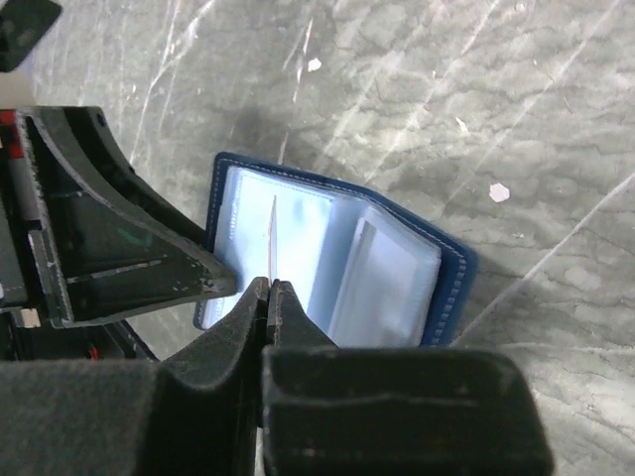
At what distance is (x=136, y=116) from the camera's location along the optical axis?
13.89 inches

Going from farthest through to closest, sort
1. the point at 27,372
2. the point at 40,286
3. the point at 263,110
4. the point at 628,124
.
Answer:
1. the point at 263,110
2. the point at 40,286
3. the point at 628,124
4. the point at 27,372

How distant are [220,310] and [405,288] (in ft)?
0.386

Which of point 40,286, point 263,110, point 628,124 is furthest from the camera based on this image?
point 263,110

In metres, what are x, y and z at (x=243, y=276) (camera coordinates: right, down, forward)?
(-0.038, 0.019, 0.218)

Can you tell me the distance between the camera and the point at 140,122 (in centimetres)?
34.8

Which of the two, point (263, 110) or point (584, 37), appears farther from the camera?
point (263, 110)

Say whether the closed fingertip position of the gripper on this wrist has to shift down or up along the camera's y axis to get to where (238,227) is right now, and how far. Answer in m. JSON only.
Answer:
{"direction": "up", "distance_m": 0.023}

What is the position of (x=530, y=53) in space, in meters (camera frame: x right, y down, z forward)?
(0.073, -0.064, 0.152)

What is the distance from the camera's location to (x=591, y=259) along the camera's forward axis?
0.477ft

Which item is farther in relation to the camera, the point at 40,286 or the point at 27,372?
the point at 40,286

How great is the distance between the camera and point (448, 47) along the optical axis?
171mm

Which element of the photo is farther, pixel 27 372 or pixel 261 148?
pixel 261 148

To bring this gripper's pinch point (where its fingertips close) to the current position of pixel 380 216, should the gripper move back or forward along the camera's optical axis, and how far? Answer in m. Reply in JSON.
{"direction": "forward", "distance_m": 0.020}

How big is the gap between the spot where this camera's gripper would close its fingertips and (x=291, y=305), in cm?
3.6

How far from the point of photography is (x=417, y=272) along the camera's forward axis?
0.146 metres

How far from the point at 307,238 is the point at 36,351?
0.347 meters

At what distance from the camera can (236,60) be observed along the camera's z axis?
0.848 feet

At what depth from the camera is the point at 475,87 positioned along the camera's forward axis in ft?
0.543

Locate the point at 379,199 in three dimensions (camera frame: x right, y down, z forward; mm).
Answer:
(25, -16, 180)

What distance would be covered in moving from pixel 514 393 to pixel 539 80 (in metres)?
0.148

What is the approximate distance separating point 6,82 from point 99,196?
7.2 cm

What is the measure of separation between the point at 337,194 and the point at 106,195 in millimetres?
104

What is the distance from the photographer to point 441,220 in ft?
0.588

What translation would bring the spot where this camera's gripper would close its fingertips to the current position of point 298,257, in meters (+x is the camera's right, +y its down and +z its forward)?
(0.006, -0.009, 0.047)

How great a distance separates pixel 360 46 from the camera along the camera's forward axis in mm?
198

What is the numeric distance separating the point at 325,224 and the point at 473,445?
155mm
